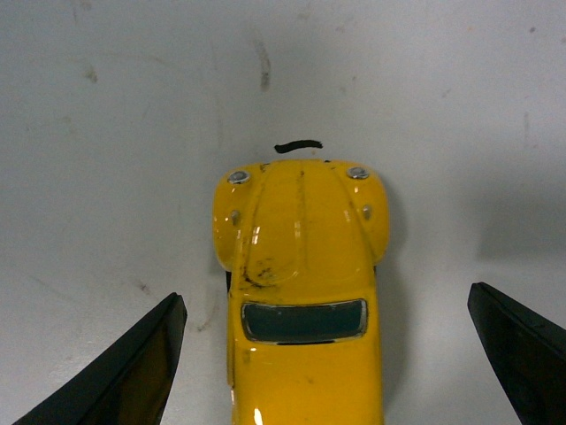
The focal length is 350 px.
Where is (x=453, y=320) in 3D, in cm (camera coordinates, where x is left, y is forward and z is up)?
(-5.6, 11.6, -3.4)

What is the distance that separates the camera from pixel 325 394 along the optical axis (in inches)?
3.13

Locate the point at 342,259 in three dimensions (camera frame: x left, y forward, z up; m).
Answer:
(-0.014, 0.084, -0.010)

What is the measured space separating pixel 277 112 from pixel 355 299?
6.1 cm

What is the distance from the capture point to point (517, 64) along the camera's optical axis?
109 millimetres

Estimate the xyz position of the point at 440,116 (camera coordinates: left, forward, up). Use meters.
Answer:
(-0.050, 0.110, 0.032)

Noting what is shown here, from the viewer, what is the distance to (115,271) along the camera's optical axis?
11.4cm

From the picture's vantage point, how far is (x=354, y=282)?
0.274 ft

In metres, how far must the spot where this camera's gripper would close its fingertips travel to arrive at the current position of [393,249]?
0.033

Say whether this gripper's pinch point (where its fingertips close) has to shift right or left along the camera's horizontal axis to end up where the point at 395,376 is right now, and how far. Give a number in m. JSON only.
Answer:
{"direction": "right", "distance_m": 0.030}

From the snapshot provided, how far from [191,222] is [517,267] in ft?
0.353

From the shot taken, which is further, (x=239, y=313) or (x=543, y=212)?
(x=543, y=212)

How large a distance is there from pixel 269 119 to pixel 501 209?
80mm

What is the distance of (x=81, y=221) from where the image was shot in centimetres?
11.2

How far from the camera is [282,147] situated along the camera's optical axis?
111 millimetres

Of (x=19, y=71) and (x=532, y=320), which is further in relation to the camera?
(x=19, y=71)

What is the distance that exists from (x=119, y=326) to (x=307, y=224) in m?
0.076

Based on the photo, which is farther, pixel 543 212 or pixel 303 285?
pixel 543 212

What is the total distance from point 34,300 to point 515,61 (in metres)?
0.172

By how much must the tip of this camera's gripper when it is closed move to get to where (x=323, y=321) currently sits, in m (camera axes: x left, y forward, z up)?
(-0.001, -0.019, -0.002)

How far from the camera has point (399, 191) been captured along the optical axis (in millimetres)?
112

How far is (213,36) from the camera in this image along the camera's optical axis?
107mm

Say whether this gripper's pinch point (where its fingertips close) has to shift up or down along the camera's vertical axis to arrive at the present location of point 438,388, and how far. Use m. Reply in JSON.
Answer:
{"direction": "down", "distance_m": 0.035}

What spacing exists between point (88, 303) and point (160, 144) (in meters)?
0.057

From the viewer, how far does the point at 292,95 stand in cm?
10.9
